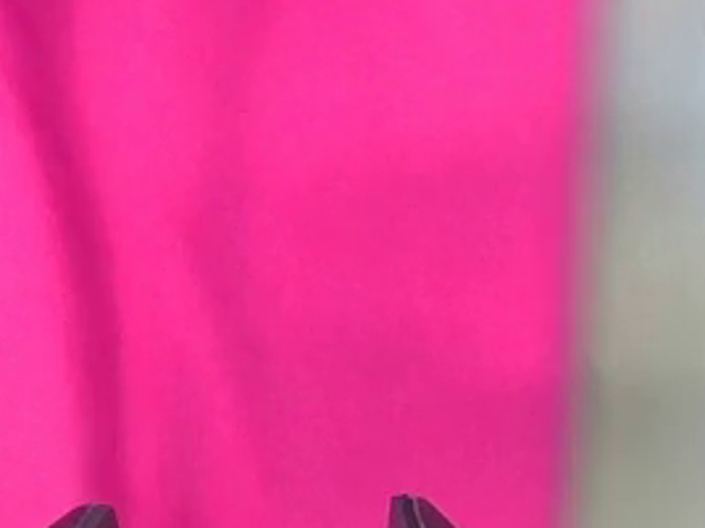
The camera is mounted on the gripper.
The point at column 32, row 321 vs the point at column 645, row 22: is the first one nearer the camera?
nope
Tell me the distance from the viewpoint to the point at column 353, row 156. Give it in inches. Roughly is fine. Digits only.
10
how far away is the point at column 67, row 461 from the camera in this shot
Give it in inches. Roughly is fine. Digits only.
11
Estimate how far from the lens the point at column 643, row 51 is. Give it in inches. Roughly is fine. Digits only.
9
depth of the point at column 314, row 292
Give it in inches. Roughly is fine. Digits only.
10
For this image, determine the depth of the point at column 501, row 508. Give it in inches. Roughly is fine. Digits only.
10
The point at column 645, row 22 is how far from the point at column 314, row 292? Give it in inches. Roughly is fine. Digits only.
4
